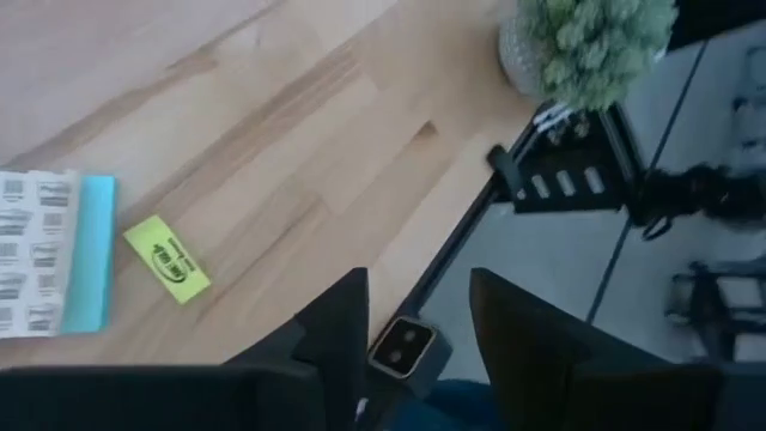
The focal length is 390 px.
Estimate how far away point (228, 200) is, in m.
0.240
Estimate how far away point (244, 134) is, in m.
0.248
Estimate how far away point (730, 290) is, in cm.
291.2
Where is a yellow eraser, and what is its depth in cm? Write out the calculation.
Pixel: (150, 235)
Edges: (140, 224), (195, 293)
Apparent span = √((195 - 140)² + (293 - 224)²) = 88 px
Real span ≈ 4.8 cm
Depth = focal length · real span / apparent span = 390 · 4.8 / 88 = 21.3 cm
